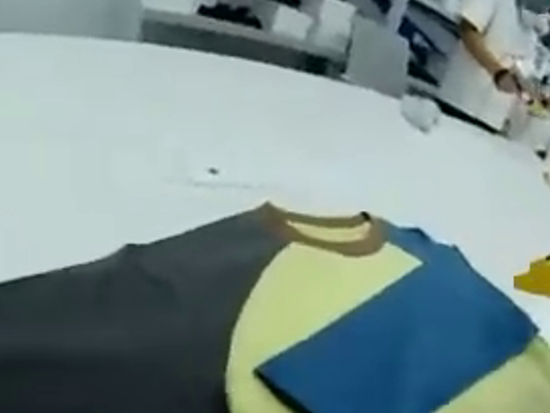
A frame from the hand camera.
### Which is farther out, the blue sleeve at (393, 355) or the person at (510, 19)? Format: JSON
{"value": "person"}

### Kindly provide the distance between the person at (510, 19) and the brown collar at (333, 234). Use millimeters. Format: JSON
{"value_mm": 1483}

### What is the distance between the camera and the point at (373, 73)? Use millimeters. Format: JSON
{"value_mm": 2348}

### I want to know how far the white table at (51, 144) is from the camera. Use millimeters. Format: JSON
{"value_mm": 375}

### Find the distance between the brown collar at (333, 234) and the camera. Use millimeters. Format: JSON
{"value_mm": 388}

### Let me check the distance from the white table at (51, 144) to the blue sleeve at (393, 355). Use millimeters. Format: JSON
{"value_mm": 357}

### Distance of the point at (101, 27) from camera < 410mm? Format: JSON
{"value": false}

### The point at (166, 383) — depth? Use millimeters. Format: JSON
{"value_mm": 200}

